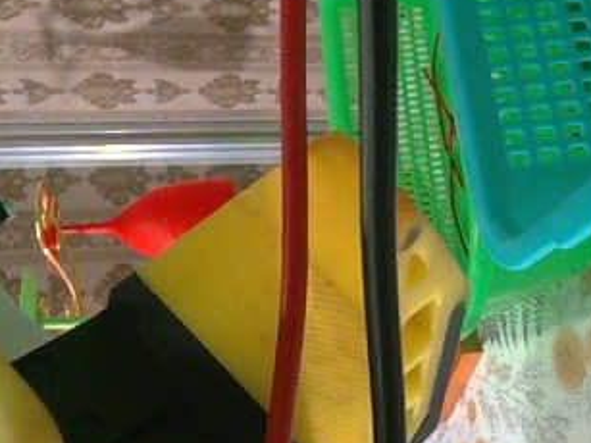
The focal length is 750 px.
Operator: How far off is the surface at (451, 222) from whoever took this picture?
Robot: 0.605 m
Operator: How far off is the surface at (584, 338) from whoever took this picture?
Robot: 0.435 m
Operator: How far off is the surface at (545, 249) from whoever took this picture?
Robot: 0.273 m
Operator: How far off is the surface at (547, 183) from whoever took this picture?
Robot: 0.322 m
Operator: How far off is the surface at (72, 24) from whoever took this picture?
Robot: 0.760 m
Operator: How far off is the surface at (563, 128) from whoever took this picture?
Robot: 0.332 m
